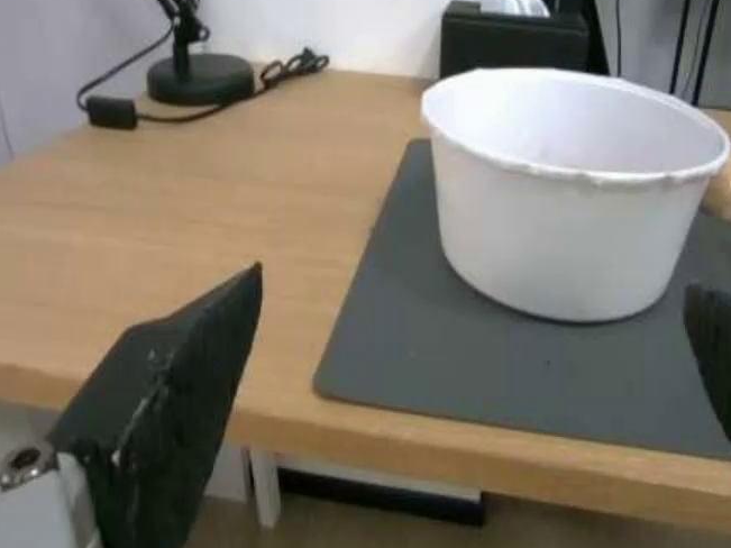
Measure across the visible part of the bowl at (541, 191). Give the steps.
Physical size ≈ 17.9 cm
Endpoints: (433, 173), (693, 218)
Size in pixels = √((693 - 433)² + (218 - 173)²) = 264 px
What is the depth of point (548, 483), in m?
0.30
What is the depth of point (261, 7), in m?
0.89
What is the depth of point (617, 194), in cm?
32.8
